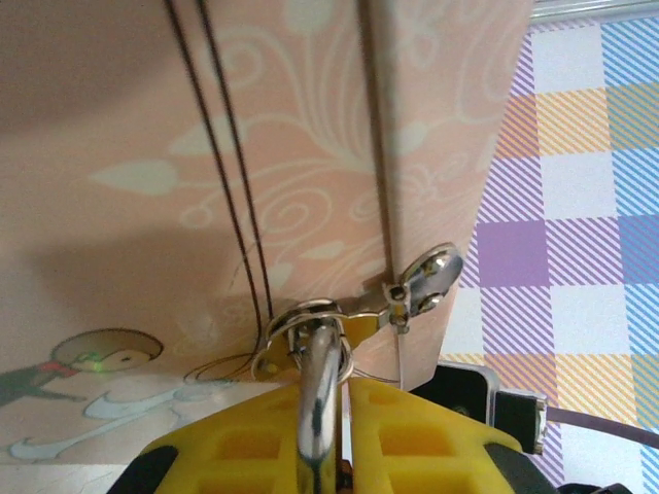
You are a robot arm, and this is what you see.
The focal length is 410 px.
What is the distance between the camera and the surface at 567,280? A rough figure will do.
It's about 52 cm away.
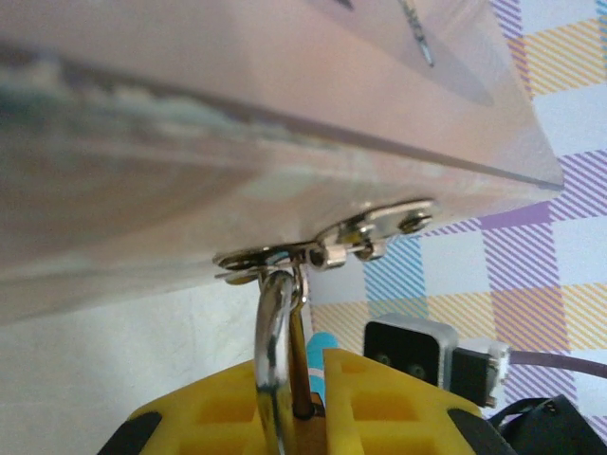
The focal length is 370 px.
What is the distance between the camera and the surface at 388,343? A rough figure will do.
It's about 19 cm away.
